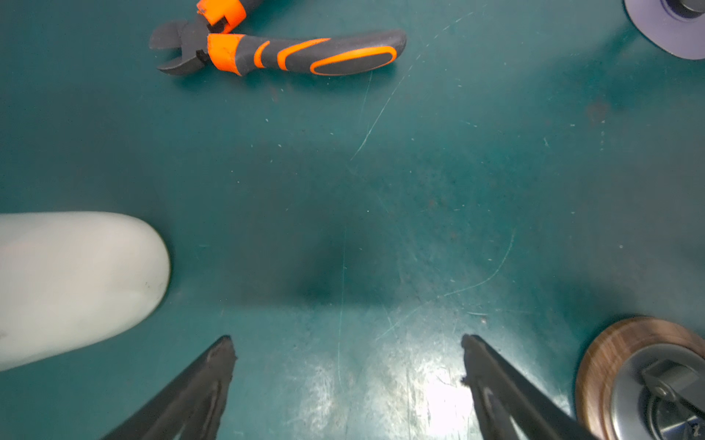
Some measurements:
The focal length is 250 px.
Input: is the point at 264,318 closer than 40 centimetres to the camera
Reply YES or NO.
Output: YES
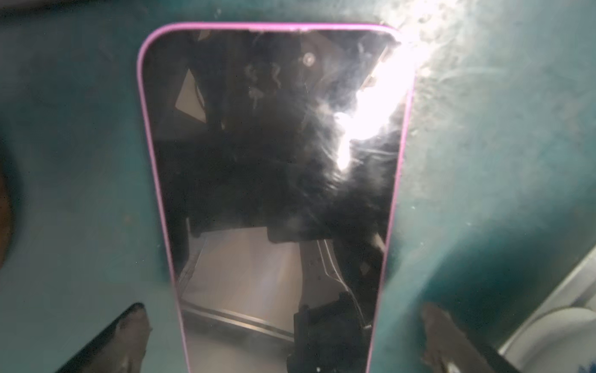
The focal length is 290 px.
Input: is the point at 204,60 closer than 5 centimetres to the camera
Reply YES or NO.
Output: NO
